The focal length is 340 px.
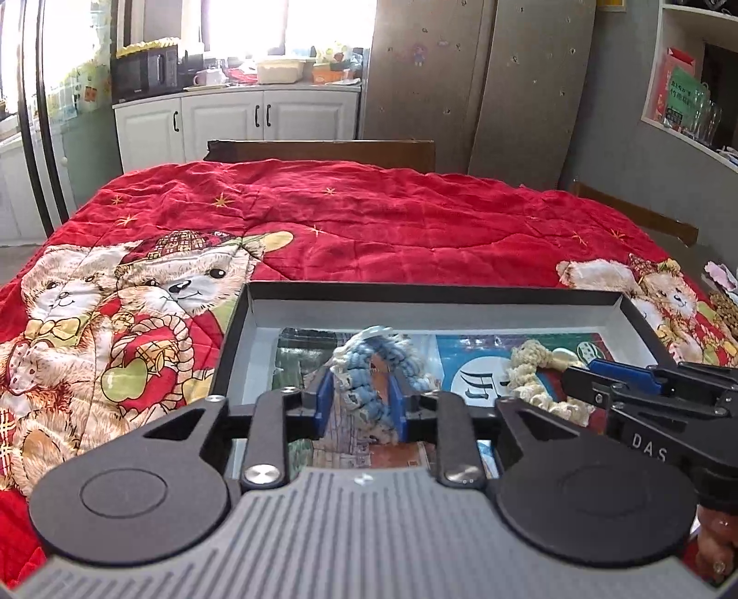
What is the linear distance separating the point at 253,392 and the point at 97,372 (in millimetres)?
125

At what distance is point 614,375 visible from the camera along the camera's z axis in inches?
6.29

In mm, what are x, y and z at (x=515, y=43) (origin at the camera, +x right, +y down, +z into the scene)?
(580, -962, 969)

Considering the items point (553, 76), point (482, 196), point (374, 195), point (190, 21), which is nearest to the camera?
point (374, 195)

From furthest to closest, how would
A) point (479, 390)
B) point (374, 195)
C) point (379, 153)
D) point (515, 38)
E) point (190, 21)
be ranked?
point (190, 21) > point (515, 38) > point (379, 153) > point (374, 195) > point (479, 390)

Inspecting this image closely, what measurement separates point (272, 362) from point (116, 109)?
6.563ft

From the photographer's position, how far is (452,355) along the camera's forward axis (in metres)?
0.222

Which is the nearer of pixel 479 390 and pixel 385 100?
pixel 479 390

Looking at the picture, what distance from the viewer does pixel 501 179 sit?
1325mm

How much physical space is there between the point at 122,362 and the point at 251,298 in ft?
0.356

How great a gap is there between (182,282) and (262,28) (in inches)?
80.32

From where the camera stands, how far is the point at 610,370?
0.167 m

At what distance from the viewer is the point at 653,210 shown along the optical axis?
86.3cm

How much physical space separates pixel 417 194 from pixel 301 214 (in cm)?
16.6

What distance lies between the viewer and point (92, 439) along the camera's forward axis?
0.477 feet

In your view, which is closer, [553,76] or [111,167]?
[553,76]

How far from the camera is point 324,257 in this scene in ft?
1.013

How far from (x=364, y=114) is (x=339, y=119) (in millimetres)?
367

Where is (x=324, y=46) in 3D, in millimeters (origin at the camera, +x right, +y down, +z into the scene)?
(-217, -1312, 1480)

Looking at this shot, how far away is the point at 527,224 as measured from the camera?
0.419 m

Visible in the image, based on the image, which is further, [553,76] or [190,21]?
[190,21]

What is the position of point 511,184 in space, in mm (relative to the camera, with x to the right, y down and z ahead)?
(632, -470, 1337)

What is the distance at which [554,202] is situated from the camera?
19.55 inches
